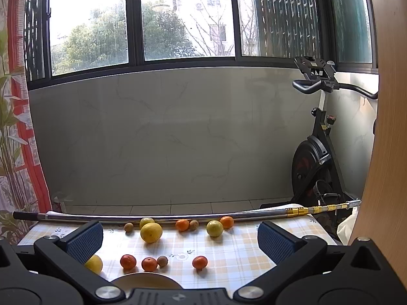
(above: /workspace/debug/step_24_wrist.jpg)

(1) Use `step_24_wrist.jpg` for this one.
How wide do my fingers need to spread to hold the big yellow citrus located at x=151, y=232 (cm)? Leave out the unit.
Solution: 6.0
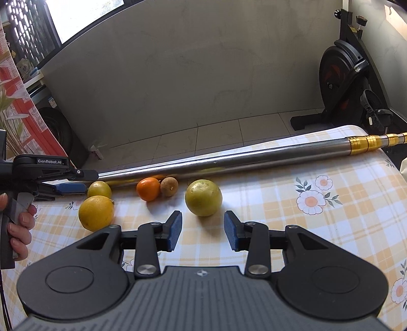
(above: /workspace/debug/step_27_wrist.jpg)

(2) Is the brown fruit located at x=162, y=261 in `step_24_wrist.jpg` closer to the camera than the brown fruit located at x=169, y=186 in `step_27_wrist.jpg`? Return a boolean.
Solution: False
